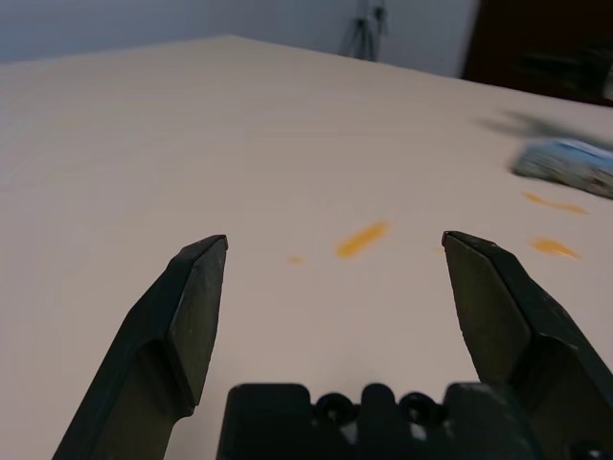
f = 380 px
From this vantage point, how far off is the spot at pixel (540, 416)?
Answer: 77 millimeters
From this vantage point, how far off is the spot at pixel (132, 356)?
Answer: 75 millimeters
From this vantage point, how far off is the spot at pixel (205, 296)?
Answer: 105 millimeters
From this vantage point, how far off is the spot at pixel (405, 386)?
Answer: 210 millimeters
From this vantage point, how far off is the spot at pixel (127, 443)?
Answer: 70 millimeters
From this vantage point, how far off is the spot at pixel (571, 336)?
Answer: 73 millimeters
